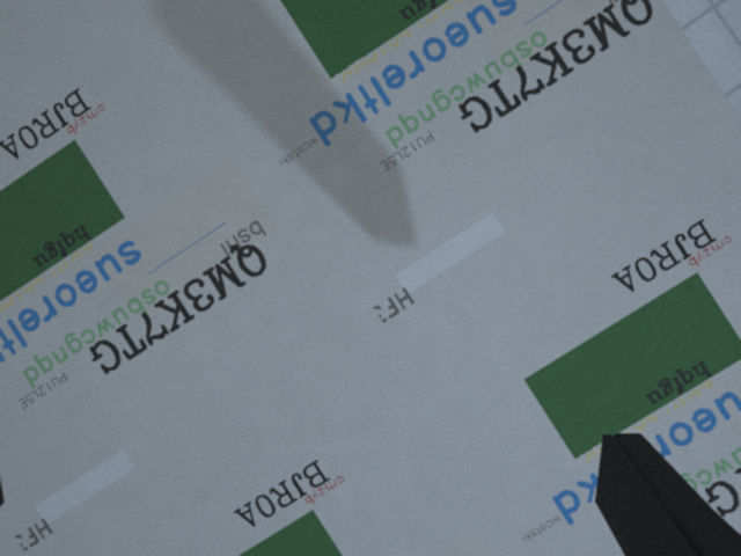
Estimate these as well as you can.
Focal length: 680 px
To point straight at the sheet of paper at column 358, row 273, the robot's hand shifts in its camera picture up.
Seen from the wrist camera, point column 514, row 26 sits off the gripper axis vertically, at 76 mm up.
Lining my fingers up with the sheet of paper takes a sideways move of 10 mm right.
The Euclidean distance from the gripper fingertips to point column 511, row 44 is 101 mm.
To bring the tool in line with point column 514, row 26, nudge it right.
